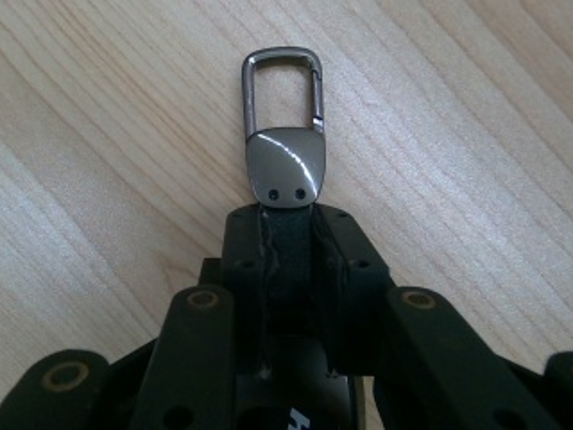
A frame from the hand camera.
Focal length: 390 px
Side to side, the width of the silver metal clasp at (283, 147) is about 2 centimetres.
The silver metal clasp at (283, 147) lies at roughly 8 centimetres from the camera.
